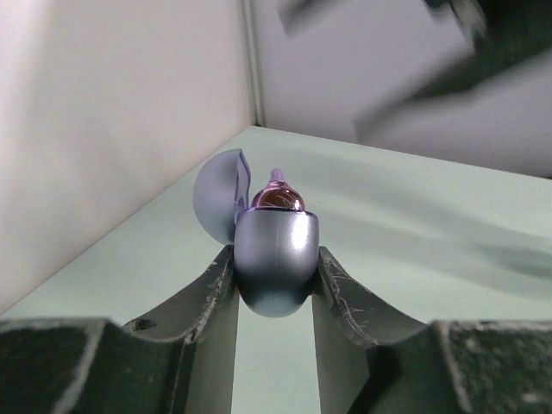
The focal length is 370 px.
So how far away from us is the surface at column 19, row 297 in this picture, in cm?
Roughly 57.7 cm.
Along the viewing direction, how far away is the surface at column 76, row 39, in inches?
It's roughly 22.1 in from the lens.
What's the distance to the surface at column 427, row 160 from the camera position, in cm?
About 79.7 cm from the camera.
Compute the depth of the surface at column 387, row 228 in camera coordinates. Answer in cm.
That's 63.3 cm.
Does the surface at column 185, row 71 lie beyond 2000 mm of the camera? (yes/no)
no
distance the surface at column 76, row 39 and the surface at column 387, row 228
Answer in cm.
Roughly 57.6 cm.
